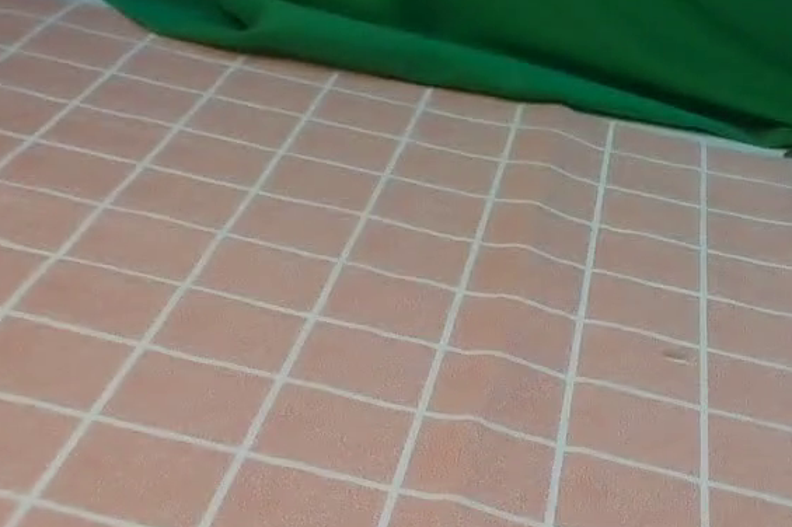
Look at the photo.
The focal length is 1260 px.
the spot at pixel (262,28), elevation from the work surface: 0.016 m
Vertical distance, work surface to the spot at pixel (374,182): 0.000 m
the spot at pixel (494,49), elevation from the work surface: 0.017 m
